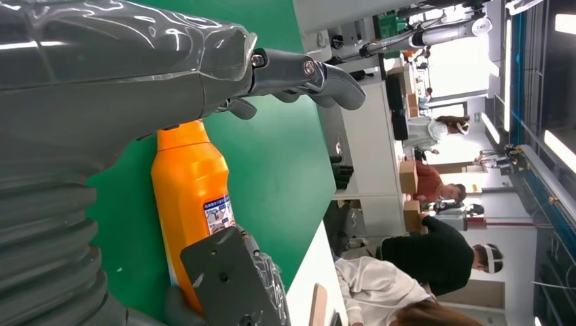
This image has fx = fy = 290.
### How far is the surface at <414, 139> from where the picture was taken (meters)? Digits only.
2.54

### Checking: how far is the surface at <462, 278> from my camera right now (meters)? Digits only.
1.61

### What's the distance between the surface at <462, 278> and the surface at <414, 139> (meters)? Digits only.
1.25

